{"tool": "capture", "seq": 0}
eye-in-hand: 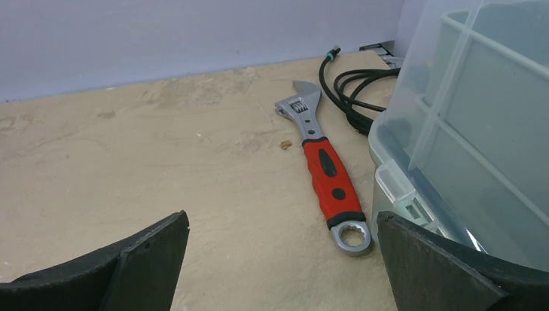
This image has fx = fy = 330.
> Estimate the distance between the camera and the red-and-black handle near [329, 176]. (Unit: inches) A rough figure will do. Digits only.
12
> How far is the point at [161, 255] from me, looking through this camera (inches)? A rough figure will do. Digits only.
5
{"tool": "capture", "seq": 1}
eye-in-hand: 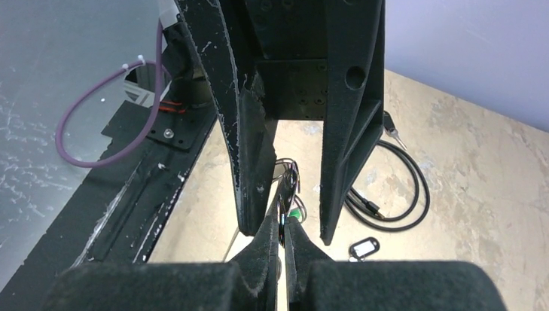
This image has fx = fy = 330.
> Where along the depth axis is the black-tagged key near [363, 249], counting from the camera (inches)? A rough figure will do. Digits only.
17
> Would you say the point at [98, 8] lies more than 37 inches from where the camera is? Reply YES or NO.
NO
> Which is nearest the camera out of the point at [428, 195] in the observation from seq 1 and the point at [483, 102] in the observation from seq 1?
point at [428, 195] in the observation from seq 1
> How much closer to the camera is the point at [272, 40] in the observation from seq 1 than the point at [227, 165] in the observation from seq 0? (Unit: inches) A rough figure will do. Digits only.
8
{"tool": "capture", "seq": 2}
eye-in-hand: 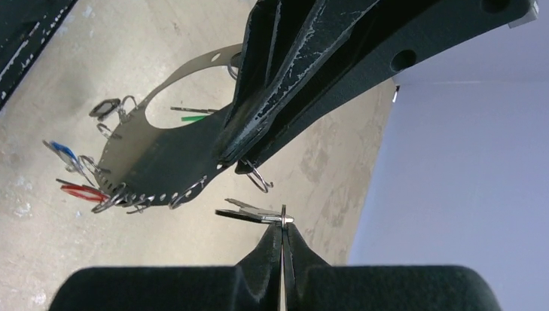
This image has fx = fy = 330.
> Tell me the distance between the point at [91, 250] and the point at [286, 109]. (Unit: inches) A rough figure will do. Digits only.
12
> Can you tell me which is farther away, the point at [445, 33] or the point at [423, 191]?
point at [423, 191]
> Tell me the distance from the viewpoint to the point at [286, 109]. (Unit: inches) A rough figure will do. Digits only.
5
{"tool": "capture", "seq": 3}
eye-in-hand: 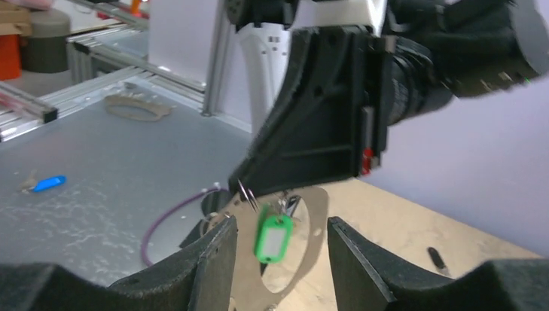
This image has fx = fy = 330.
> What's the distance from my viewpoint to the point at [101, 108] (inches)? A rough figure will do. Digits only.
29
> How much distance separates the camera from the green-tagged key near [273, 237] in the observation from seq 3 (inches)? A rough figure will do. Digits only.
9
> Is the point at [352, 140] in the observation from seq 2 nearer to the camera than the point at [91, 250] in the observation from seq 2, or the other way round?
point at [91, 250] in the observation from seq 2
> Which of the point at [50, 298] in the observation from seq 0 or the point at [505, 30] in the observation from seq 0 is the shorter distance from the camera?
point at [50, 298] in the observation from seq 0
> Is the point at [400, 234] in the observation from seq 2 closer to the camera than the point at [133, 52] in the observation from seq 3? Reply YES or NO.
YES
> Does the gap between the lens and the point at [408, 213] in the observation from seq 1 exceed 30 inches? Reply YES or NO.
NO
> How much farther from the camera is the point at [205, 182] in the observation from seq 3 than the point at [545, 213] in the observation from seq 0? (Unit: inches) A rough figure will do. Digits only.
20
